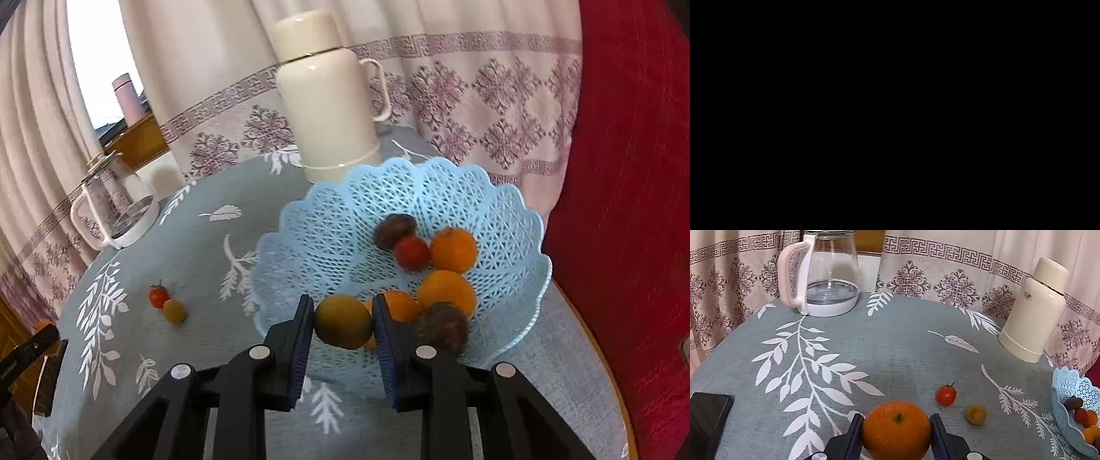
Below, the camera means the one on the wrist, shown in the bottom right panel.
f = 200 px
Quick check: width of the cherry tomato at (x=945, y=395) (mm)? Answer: approximately 30 mm
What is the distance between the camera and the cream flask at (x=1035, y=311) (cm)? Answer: approximately 35.7 cm
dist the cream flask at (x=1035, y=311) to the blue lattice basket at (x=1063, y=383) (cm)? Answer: approximately 16.8 cm
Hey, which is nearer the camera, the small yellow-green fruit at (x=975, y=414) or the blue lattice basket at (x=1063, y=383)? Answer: the small yellow-green fruit
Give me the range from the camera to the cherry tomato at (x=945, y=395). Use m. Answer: approximately 0.258 m
